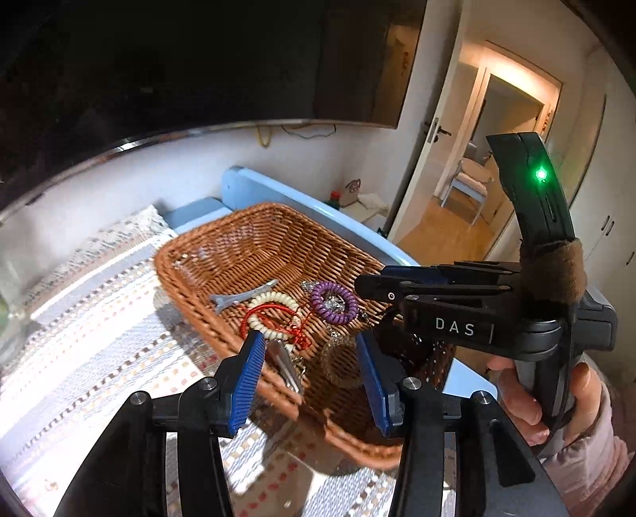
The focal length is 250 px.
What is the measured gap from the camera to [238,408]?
7.4cm

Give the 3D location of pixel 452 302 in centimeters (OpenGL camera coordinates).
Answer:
(6.8, -1.5, -10.5)

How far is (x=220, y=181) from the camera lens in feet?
1.420

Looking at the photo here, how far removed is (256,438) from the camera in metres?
0.173

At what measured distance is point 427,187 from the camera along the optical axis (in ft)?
5.418

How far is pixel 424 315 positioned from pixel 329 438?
0.097m

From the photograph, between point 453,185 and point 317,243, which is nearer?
point 317,243

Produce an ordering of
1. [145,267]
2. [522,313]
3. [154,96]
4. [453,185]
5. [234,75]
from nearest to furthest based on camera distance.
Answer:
[522,313], [154,96], [234,75], [145,267], [453,185]

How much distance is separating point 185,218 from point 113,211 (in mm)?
129

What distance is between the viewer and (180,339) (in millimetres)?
224

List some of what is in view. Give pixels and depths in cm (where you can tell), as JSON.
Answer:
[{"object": "wicker basket", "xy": [254, 234], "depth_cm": 31.7}, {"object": "silver clip", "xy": [284, 368], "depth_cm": 20.0}, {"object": "striped cloth", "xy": [99, 330]}]

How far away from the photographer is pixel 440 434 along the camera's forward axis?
51 mm

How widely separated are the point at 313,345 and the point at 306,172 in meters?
0.530

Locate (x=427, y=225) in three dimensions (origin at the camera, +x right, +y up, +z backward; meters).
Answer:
(1.127, 0.456, -2.217)

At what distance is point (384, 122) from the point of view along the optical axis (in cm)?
59.8

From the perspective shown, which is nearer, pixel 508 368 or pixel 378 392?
pixel 378 392

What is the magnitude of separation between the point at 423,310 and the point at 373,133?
892 millimetres

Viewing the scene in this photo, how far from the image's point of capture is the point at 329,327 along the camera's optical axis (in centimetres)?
25.0
